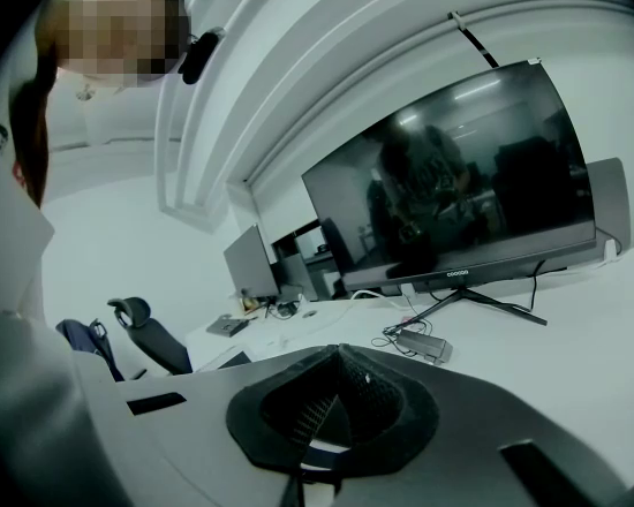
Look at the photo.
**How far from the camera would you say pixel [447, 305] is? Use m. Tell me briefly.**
Roughly 0.353 m from the viewpoint.

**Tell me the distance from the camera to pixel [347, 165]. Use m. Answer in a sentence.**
The depth is 0.381 m.

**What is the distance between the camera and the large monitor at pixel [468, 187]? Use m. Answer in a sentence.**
Its depth is about 0.234 m.

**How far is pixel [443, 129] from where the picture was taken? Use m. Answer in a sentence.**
Its depth is about 0.231 m.

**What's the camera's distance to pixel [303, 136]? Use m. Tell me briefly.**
0.948 m, roughly.

